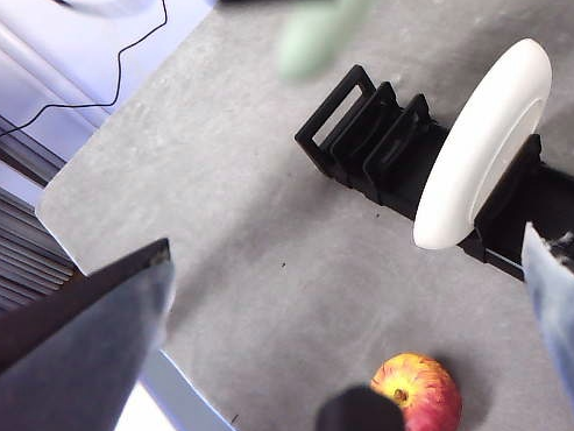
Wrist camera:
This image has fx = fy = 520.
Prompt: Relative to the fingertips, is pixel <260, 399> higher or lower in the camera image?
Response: Pixel <260, 399> is lower in the camera image.

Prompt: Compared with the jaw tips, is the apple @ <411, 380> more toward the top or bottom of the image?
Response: The apple @ <411, 380> is closer to the bottom edge than the jaw tips.

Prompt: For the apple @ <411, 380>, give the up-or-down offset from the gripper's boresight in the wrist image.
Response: 0.244 meters down in the tool frame.

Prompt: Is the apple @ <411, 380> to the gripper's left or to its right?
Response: The apple @ <411, 380>? right.

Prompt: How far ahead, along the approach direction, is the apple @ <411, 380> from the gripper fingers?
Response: 0.205 meters more.

